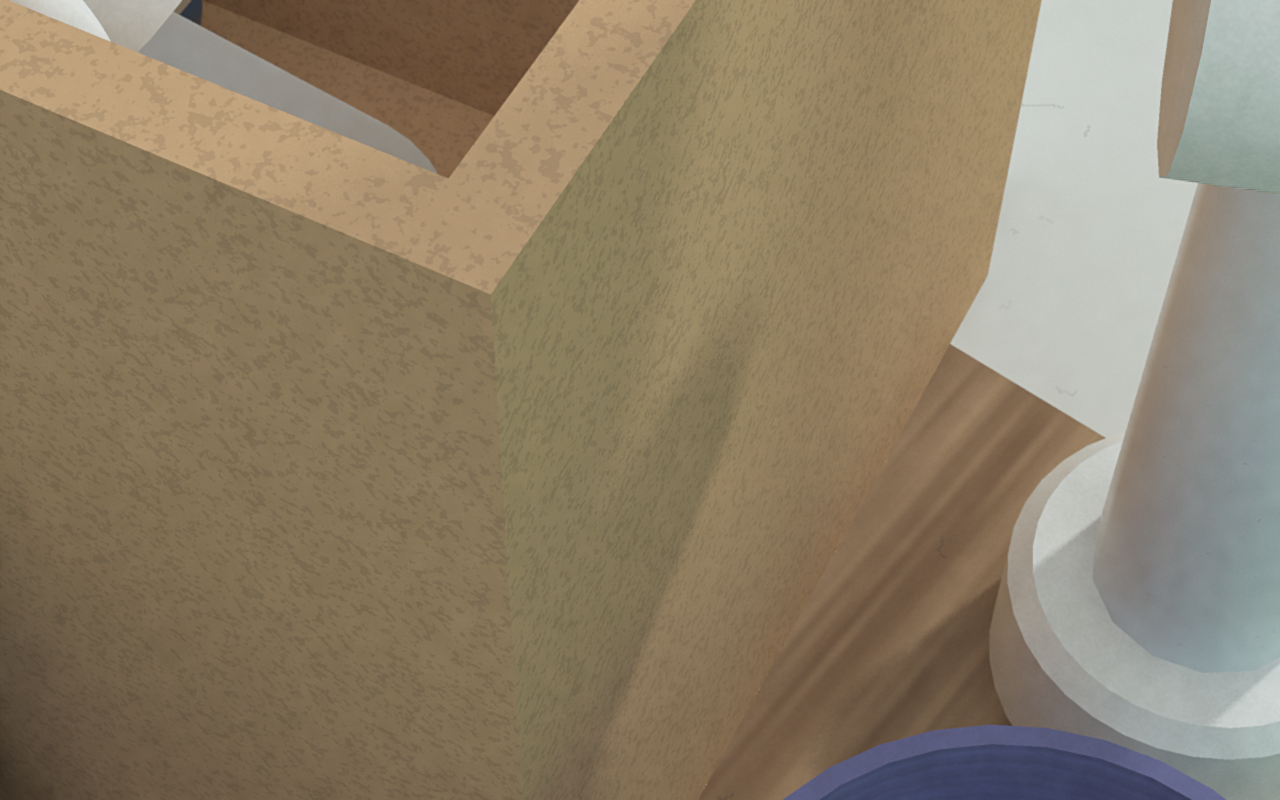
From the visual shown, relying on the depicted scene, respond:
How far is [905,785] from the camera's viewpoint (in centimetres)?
35.5

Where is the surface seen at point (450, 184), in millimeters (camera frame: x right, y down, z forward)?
(-20, -22, 262)

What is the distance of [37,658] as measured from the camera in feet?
1.287

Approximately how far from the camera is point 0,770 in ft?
1.452

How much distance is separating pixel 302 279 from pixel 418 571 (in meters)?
0.052

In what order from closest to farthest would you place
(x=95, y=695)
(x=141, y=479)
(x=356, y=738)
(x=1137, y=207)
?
(x=141, y=479) → (x=356, y=738) → (x=95, y=695) → (x=1137, y=207)

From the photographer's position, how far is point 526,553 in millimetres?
301

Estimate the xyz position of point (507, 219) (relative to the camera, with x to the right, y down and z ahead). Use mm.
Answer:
(-14, -19, 259)

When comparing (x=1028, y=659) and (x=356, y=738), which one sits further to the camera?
(x=1028, y=659)

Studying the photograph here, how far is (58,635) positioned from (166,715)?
0.020 meters

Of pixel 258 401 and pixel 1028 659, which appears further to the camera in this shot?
pixel 1028 659

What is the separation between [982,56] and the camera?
0.439 m

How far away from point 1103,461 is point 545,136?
226mm

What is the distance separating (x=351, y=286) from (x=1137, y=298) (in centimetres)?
30.2

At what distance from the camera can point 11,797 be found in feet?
1.480

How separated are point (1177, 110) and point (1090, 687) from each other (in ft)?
0.450

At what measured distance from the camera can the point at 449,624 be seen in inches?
12.38

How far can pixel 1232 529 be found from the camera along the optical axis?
406mm

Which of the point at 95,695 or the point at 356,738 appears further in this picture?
the point at 95,695

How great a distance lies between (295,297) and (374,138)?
17.5 cm

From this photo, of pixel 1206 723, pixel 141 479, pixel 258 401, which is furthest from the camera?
pixel 1206 723

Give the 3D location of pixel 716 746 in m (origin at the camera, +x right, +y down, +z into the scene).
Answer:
(0.014, 0.063, 0.461)

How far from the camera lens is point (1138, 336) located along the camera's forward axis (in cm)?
52.9
